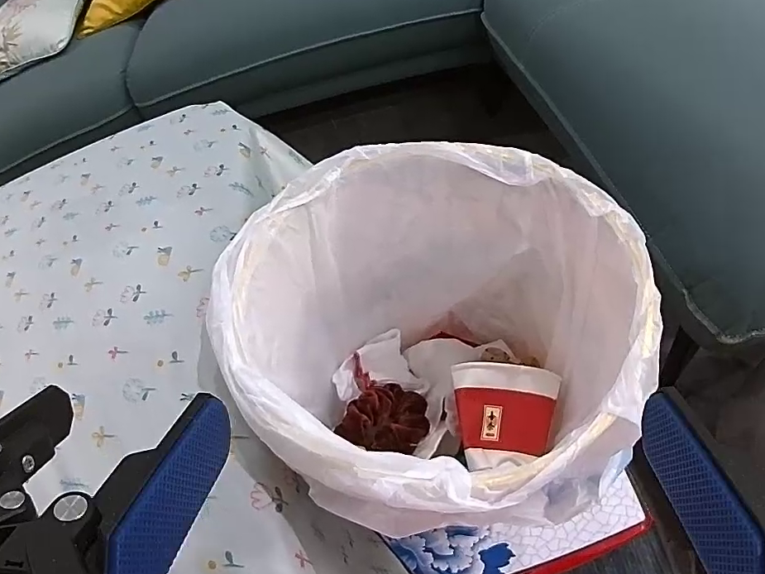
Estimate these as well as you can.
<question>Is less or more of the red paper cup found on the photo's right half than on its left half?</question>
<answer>more</answer>
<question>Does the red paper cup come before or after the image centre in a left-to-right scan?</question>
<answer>after</answer>
